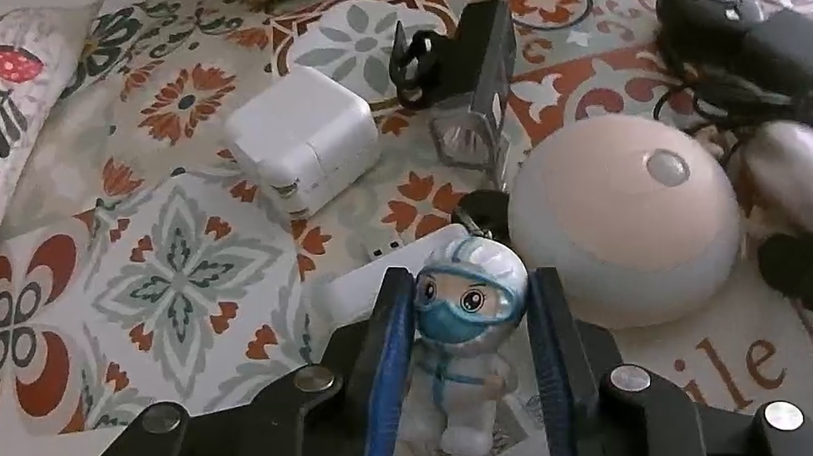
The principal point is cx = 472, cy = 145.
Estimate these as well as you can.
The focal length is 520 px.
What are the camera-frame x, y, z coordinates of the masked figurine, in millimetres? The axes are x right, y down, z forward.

1, 27, 107

